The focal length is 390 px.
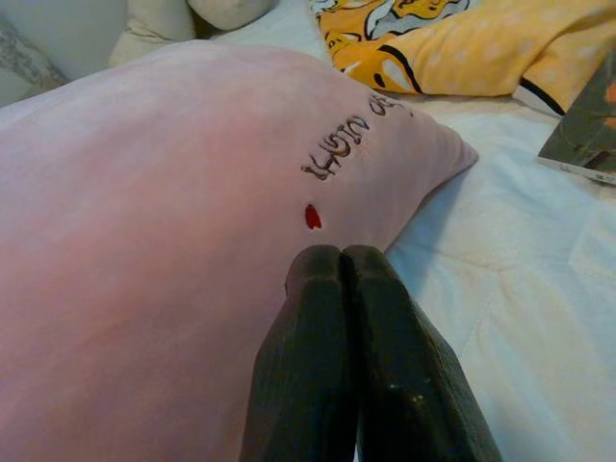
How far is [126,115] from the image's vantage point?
0.619 ft

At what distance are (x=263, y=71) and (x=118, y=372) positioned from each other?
0.180 metres

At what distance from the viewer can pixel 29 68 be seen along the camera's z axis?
3.609 ft

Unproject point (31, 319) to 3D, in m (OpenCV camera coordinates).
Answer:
(-0.091, 0.031, 0.126)

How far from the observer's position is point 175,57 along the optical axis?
24.1cm

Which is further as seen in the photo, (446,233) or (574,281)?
(446,233)

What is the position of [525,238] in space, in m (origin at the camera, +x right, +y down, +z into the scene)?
(0.133, 0.008, 0.233)

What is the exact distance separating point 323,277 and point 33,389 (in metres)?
0.104

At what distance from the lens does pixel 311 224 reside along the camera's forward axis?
0.181 metres

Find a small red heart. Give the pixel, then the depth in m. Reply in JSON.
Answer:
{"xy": [314, 218], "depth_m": 0.184}

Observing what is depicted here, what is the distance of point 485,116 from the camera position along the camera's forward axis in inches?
12.78

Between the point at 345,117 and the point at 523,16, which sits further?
the point at 523,16

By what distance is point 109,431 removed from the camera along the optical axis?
0.394 feet

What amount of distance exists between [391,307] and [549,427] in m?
0.162

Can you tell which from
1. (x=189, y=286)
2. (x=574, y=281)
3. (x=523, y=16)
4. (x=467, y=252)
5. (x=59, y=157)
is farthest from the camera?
(x=523, y=16)

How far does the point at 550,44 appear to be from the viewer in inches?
11.33

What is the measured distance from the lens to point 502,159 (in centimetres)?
28.4

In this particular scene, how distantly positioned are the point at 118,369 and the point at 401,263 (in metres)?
0.182
